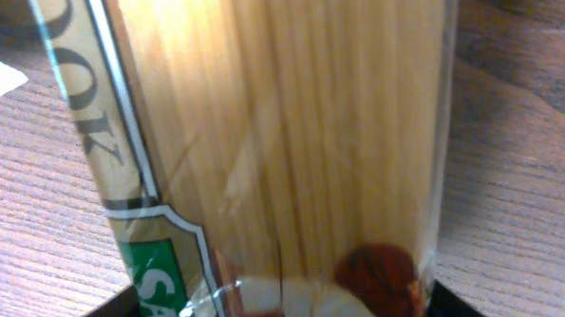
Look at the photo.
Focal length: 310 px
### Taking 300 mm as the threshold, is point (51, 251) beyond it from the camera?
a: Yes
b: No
b: No

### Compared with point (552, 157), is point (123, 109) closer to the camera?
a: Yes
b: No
a: Yes

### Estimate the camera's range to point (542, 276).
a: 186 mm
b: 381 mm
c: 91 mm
c: 91 mm

